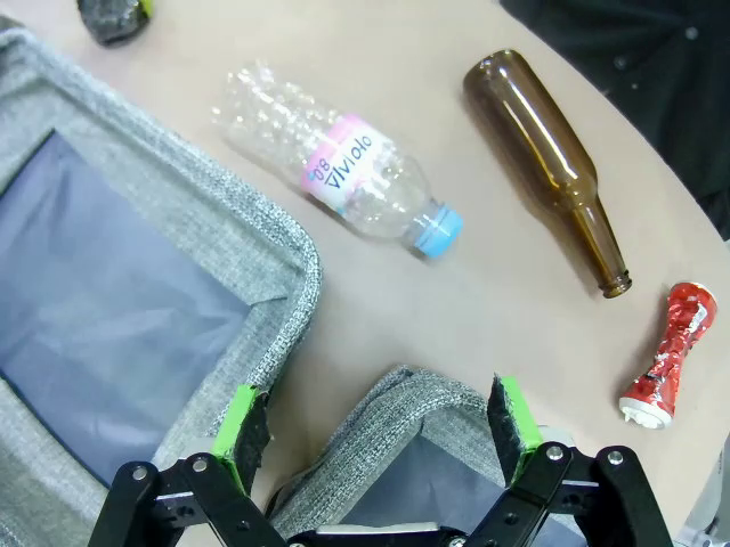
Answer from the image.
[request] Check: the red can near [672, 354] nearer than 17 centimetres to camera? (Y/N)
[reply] N
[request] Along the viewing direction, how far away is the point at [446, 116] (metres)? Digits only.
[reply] 0.294
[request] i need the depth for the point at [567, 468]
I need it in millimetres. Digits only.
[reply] 85
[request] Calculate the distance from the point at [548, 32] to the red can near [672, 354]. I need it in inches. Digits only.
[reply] 12.2
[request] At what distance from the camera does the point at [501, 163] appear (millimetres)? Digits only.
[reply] 296
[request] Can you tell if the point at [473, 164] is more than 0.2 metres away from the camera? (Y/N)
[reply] Y
